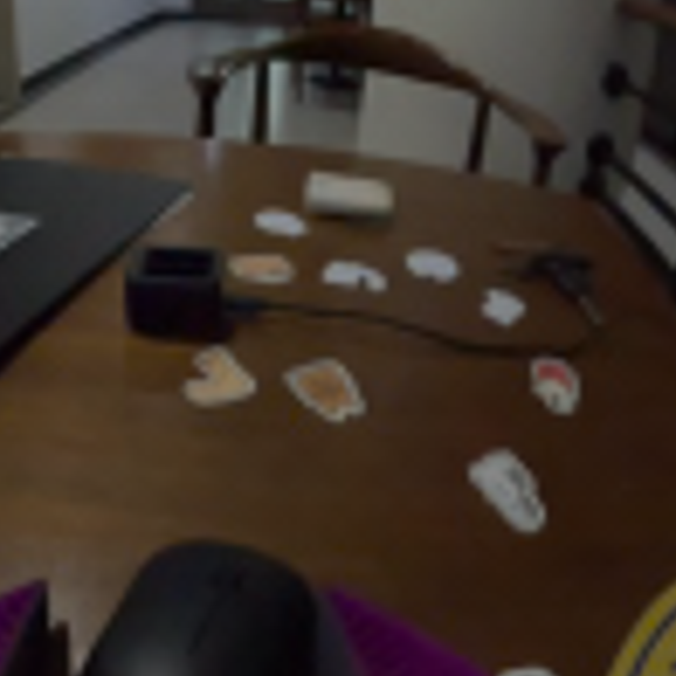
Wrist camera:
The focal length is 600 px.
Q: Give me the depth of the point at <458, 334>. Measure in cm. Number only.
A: 37
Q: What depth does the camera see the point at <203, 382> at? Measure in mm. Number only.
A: 290
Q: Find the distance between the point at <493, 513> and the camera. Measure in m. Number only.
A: 0.26
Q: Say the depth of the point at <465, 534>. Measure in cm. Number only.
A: 24
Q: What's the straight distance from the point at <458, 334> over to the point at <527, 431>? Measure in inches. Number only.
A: 3
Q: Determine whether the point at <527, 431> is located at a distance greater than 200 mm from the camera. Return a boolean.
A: true
